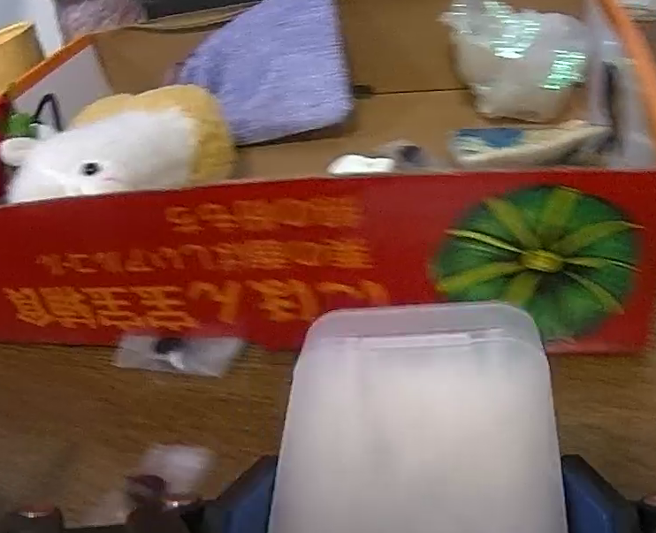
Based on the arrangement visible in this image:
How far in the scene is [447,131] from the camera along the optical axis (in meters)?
0.343

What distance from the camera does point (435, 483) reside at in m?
0.107

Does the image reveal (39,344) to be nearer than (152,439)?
No

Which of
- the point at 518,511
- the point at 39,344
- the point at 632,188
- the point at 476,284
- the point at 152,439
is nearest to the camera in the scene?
the point at 518,511

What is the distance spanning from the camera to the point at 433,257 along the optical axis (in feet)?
0.610

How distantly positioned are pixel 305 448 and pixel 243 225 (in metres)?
0.090

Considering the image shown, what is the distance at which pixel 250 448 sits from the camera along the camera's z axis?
199 mm

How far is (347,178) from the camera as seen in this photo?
0.576 feet

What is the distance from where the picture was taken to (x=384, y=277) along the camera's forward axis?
0.641ft

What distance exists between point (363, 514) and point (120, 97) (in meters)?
0.278

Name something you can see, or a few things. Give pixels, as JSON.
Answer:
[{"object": "frosted plastic box", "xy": [415, 472]}]

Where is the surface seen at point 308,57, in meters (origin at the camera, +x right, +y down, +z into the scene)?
(-0.013, -0.114, 0.350)

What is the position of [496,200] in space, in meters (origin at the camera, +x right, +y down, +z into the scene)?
(0.044, -0.018, 0.169)

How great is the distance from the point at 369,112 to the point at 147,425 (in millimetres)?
235

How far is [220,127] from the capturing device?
30.8 centimetres

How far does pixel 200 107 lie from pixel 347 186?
14.9cm

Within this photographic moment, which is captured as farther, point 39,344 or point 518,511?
point 39,344

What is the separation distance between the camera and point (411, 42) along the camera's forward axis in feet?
1.225
